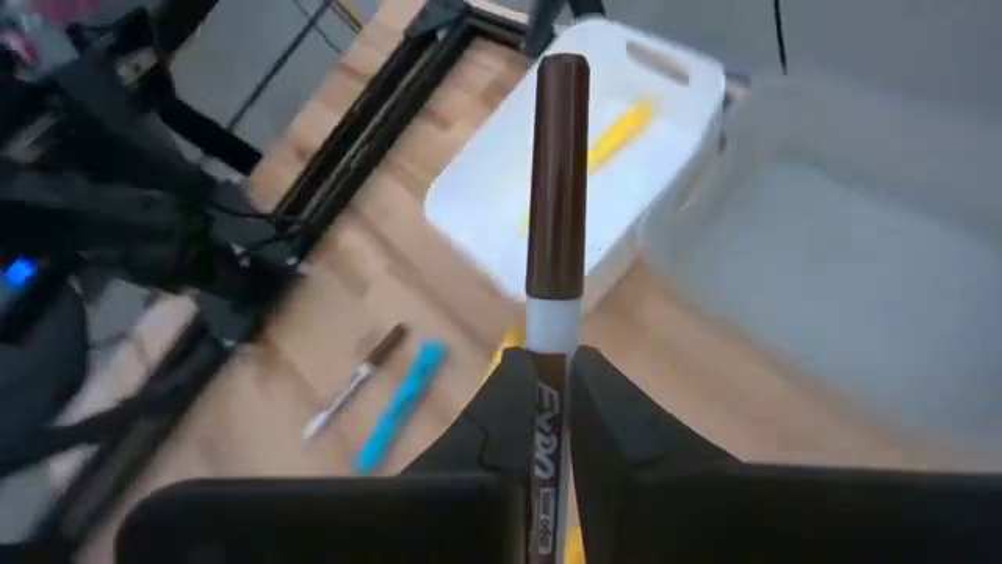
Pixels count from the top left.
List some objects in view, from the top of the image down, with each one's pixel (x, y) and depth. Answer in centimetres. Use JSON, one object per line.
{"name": "yellow marker", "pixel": [639, 116], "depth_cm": 41.0}
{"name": "white plastic tray", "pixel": [479, 202], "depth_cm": 42.1}
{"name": "clear plastic bin", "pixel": [854, 232], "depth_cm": 31.8}
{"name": "yellow marker", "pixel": [515, 337], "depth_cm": 40.2}
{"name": "blue marker", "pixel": [431, 356], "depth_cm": 41.8}

